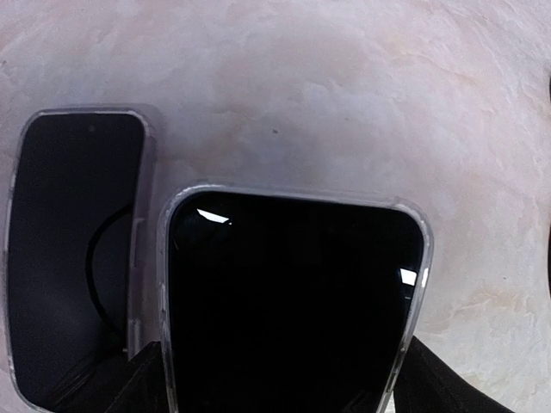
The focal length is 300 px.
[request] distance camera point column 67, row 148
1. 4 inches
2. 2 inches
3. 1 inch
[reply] 1
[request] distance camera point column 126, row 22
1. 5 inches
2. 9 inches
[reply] 1
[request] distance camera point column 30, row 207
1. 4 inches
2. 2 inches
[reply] 1
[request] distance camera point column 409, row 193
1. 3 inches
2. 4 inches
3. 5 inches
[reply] 3
